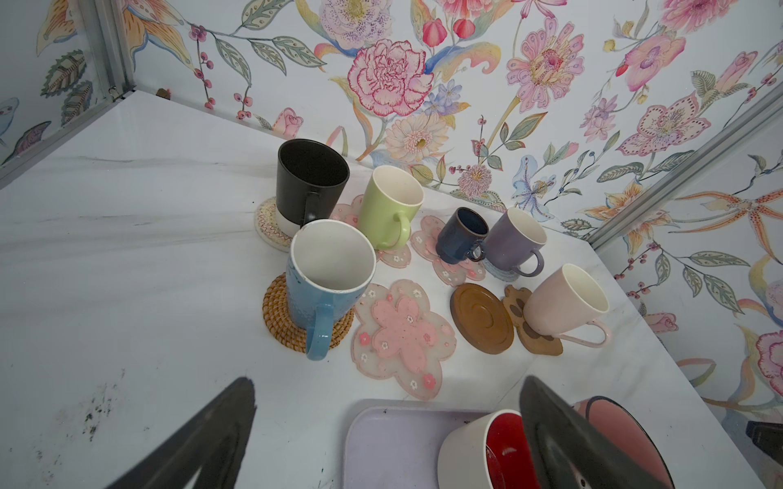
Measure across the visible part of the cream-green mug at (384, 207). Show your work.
Physical size ~ 7.6 cm
Edge pixels: (362, 199), (412, 218)
Apparent size = sqrt((412 - 362)**2 + (218 - 199)**2) = 53 px
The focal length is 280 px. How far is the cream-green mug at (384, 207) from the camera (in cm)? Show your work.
Depth = focal length * physical size / apparent size = 280 * 7.6 / 53 = 40.2 cm
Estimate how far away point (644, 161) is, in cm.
68.8
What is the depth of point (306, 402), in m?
0.271
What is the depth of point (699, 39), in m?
0.514
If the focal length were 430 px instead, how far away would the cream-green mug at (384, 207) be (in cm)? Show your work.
Depth = focal length * physical size / apparent size = 430 * 7.6 / 53 = 61.7 cm
